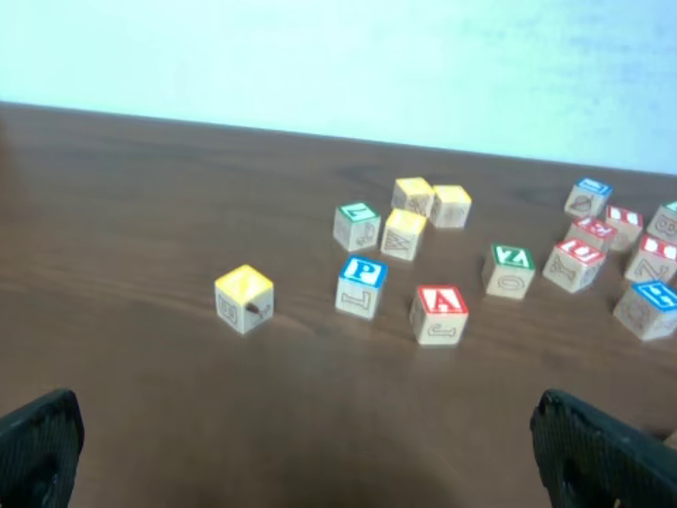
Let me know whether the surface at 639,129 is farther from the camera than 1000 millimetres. No
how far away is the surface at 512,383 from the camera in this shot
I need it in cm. Roughly 31 centimetres
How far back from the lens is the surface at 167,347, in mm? Roughly 298 millimetres
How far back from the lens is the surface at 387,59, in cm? Roughly 55 centimetres
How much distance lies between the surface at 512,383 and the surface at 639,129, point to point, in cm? Roughly 44 centimetres
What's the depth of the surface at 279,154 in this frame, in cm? Roughly 55 centimetres
